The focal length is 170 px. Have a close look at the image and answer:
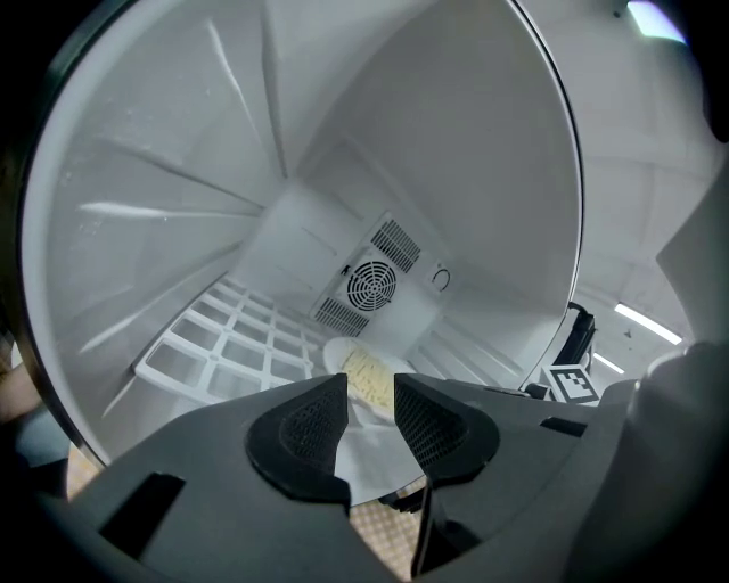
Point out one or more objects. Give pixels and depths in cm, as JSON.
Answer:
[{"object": "round fan grille", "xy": [373, 281], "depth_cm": 25.3}]

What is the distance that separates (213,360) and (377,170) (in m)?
0.258

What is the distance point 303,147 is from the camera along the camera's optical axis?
117mm

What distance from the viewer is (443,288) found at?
0.332 m

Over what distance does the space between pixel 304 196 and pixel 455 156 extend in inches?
6.51

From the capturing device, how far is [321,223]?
20.6cm

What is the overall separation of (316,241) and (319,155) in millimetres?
107

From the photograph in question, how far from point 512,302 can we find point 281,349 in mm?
339

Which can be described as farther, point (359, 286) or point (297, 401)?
point (359, 286)

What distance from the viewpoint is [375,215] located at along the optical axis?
0.228 meters

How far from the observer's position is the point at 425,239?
0.274 meters

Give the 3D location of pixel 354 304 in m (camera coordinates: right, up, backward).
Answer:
(-0.020, -0.022, -0.261)

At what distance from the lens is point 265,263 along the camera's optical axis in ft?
0.644

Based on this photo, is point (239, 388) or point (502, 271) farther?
point (502, 271)

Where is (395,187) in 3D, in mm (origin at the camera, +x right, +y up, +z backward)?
(39, 143, -216)

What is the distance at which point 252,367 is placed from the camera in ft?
0.322

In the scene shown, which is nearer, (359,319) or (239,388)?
(239,388)

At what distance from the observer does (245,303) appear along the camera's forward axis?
154 millimetres
